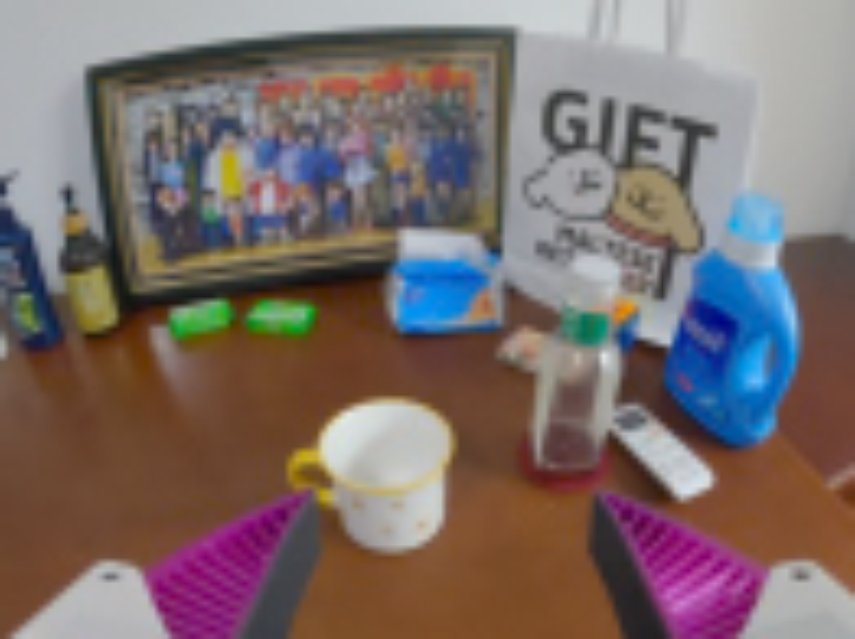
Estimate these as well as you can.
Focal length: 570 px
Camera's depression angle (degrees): 33
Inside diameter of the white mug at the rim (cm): 8.5
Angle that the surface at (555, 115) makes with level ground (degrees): 87
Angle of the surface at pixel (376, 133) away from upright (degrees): 12
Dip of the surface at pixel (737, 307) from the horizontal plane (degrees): 89
